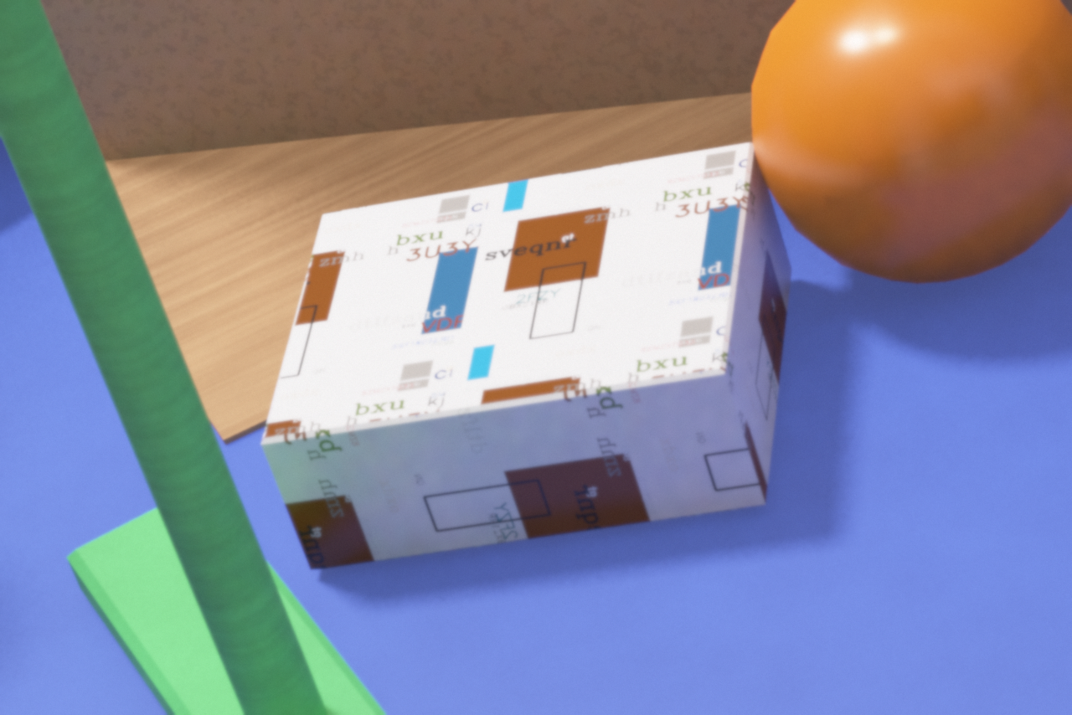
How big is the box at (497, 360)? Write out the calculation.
Real span ~ 9.9 cm
Opposite edges: (275, 393), (785, 319)
Apparent span = sqrt((785 - 275)**2 + (393 - 319)**2) = 515 px
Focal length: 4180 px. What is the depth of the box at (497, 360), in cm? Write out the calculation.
Distance from the camera = focal length * real span / apparent span = 4180 * 9.9 / 515 = 80.4 cm
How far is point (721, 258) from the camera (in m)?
0.762
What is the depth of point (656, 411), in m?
0.741
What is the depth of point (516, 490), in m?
0.756
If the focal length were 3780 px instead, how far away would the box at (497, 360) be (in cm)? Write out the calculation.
Distance from the camera = focal length * real span / apparent span = 3780 * 9.9 / 515 = 72.7 cm
